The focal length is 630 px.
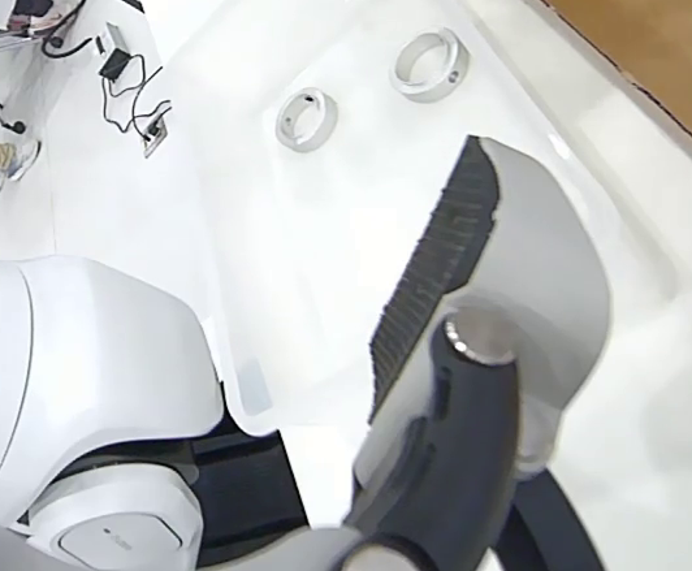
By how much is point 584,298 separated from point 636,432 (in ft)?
0.86

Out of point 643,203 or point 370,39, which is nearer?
point 643,203

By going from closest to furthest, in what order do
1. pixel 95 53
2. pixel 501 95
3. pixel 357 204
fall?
pixel 501 95, pixel 357 204, pixel 95 53

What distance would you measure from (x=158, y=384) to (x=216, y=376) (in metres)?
0.09

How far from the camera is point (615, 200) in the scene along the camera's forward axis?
35.1 cm

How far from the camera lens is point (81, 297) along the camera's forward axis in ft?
1.60

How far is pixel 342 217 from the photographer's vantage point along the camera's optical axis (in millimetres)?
448

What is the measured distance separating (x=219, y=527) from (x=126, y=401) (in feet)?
0.67

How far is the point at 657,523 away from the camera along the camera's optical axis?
1.035ft

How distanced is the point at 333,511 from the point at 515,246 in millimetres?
342

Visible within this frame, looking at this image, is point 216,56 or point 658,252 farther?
point 216,56

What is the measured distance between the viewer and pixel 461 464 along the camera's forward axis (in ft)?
0.24

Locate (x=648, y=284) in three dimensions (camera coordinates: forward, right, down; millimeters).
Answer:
(334, 135, -2)

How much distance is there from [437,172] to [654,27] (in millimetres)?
136

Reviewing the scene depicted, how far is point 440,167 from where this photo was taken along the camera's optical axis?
40.9 centimetres

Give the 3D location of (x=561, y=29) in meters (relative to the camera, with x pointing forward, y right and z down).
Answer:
(0.361, 0.117, -0.139)

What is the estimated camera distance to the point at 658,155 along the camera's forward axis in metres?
0.34

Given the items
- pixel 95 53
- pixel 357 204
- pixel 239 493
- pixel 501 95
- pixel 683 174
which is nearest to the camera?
pixel 683 174

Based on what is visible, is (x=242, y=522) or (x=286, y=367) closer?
(x=286, y=367)

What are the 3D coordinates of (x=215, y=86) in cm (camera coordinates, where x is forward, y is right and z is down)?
(47.8, -10.5, -15.6)

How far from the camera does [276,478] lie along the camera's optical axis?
2.045 ft

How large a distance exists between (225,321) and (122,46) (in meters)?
2.05

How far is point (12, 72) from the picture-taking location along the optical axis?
9.428ft
